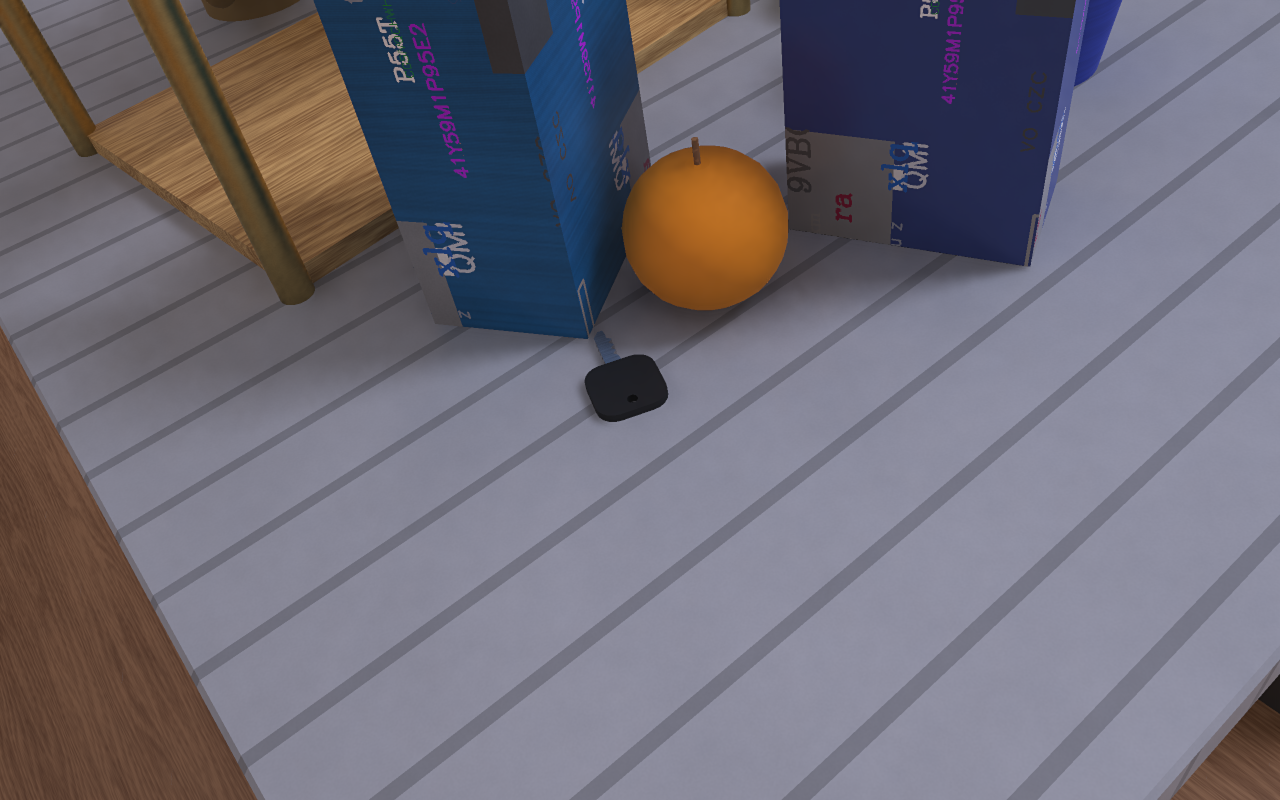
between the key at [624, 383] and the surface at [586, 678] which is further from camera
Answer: key at [624, 383]
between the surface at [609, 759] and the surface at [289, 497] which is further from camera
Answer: surface at [289, 497]
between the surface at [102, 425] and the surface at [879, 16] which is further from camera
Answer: surface at [102, 425]
